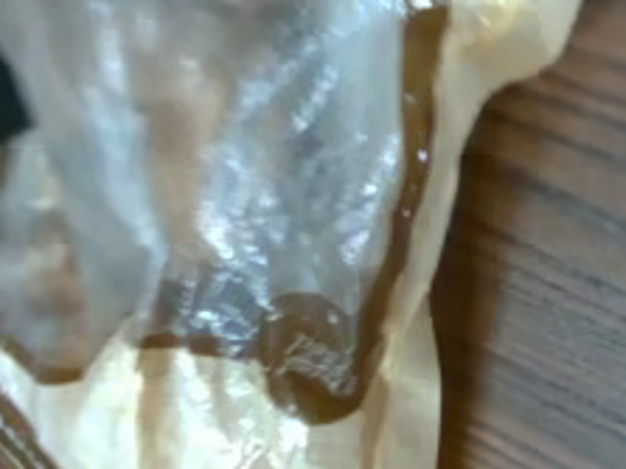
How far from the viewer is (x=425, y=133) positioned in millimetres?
128

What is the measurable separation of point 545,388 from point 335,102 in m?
0.057

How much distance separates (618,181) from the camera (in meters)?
0.122

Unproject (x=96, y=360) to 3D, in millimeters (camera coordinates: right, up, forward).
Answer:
(-42, -24, 180)

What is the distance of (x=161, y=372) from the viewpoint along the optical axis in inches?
6.77

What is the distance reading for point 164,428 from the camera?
6.89 inches

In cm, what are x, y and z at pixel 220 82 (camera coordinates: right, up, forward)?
(-1.5, 2.4, 14.5)

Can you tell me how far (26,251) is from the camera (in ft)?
0.604

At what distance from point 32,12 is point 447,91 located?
0.251 feet

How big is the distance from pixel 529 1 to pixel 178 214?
0.244 feet

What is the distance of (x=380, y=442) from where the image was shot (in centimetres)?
16.5

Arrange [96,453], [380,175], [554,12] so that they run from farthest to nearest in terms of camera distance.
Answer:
1. [96,453]
2. [380,175]
3. [554,12]

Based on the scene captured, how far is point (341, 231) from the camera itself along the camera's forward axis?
0.143m

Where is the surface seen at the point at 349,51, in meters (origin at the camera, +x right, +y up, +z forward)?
(0.005, 0.026, 0.129)

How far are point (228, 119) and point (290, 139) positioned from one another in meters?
0.012

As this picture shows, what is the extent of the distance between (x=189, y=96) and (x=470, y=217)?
0.163 ft

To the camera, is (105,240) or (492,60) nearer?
(492,60)

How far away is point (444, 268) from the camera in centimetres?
14.8

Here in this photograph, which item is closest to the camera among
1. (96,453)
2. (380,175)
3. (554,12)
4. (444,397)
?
(554,12)

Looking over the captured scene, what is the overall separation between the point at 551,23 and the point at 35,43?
3.61 inches

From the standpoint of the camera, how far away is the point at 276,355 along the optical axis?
0.520 ft

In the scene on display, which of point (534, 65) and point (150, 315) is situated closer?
point (534, 65)

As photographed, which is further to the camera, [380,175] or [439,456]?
[439,456]
